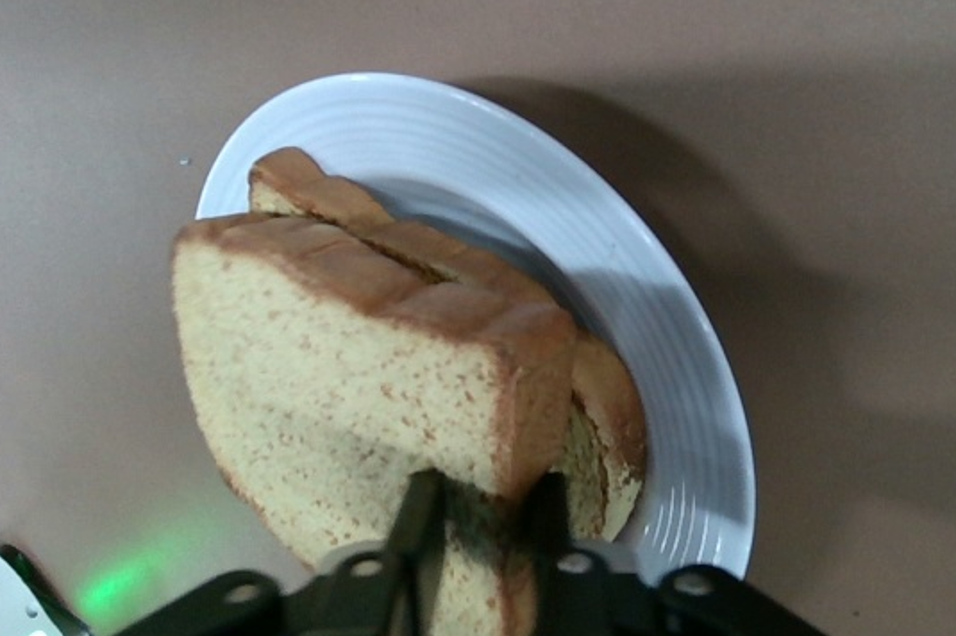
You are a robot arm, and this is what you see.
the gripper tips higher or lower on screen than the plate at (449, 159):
lower
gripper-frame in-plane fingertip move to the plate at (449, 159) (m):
left 0.012 / up 0.083
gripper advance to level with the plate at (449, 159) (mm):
35
